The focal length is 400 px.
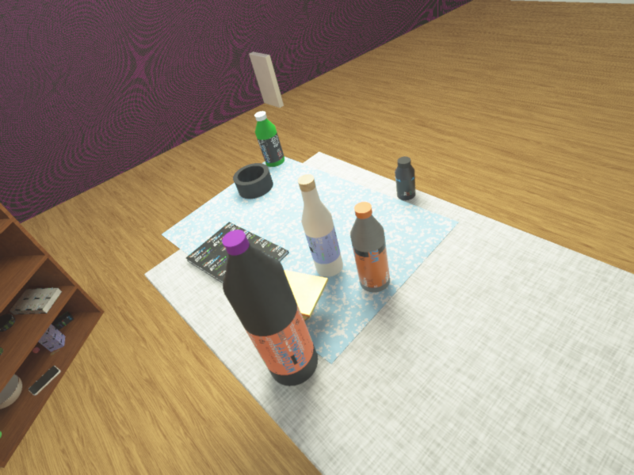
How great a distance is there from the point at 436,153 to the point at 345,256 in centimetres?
202.5

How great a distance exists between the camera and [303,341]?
0.626 metres

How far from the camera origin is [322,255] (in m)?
0.792

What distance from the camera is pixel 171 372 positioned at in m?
1.849

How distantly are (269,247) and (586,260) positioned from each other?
0.637 metres

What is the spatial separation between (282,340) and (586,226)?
77.21 inches

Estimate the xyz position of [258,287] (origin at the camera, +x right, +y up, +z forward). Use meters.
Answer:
(-0.075, -0.065, 0.517)

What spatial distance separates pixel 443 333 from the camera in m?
0.693

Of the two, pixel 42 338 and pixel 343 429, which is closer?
pixel 343 429

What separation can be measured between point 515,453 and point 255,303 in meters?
0.407

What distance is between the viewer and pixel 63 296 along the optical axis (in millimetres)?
2005

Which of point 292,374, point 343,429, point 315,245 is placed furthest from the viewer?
point 315,245

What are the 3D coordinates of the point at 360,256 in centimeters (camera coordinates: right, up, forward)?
(7.9, -3.4, 71.9)

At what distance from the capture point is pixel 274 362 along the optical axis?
0.625 metres

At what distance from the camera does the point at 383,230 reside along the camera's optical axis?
0.704 m

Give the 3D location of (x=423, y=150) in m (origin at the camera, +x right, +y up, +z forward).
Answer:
(0.724, 0.595, 2.716)

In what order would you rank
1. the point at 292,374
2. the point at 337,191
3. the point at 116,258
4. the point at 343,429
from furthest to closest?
the point at 116,258, the point at 337,191, the point at 292,374, the point at 343,429

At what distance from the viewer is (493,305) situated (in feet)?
2.335

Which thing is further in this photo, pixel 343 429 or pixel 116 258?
pixel 116 258

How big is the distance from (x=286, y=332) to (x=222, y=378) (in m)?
1.339

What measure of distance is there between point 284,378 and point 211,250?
411mm

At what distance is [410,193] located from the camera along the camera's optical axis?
95.1 cm

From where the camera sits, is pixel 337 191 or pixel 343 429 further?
pixel 337 191
